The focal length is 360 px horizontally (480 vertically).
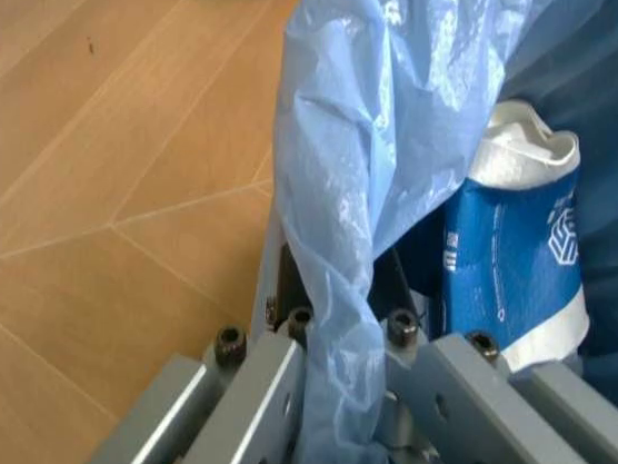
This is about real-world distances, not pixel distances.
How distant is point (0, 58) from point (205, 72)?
33.7 cm

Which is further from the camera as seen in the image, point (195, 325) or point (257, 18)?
point (257, 18)

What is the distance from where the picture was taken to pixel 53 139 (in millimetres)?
537

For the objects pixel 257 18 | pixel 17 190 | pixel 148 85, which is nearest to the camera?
pixel 17 190

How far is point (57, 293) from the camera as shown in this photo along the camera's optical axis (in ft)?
1.477

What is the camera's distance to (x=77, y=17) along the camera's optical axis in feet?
2.104

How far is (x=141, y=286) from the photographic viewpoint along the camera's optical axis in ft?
1.528

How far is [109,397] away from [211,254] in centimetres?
17.7

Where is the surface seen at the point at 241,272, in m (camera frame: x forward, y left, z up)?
(0.489, 0.091, -0.041)

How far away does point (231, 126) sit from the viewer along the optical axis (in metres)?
0.582

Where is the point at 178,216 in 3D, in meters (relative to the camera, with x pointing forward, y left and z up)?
(0.510, 0.186, 0.017)

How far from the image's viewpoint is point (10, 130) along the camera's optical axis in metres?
0.534

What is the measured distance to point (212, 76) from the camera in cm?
62.0

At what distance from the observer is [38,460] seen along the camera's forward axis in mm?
383

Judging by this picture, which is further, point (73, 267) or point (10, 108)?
point (10, 108)

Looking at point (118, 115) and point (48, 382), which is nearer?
point (48, 382)

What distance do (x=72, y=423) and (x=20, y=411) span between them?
60mm

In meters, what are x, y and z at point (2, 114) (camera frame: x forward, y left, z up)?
(0.545, 0.475, 0.137)

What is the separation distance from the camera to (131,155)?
54.1cm

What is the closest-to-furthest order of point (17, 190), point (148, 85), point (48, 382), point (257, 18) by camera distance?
point (48, 382) → point (17, 190) → point (148, 85) → point (257, 18)

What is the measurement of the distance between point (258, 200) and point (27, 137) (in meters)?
0.360

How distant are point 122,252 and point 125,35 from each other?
13.13 inches

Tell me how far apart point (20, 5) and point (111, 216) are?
40.7 centimetres
